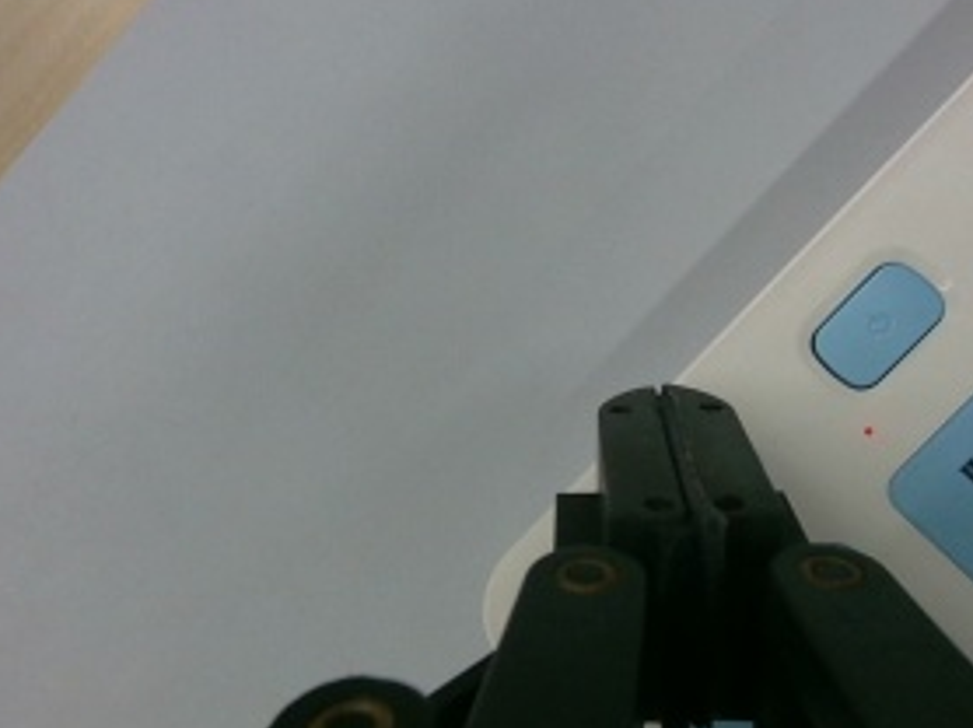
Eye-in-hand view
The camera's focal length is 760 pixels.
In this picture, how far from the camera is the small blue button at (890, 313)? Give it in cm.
It's 10.7 centimeters away.

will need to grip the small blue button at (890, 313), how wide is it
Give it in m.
0.011 meters

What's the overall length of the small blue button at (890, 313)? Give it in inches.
About 0.7 inches, I think.

